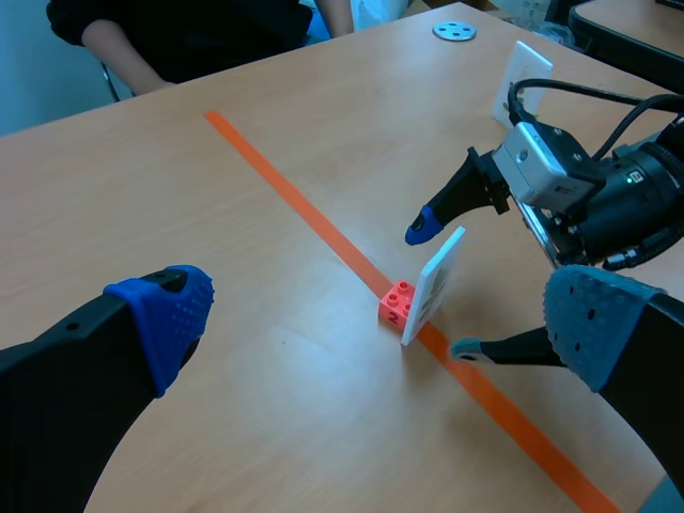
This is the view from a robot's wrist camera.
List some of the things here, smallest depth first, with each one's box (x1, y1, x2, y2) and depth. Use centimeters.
orange tape strip: [205, 111, 619, 513]; 28.6 cm
red toy block: [378, 281, 415, 329]; 35.2 cm
round metal disc: [433, 20, 477, 42]; 72.7 cm

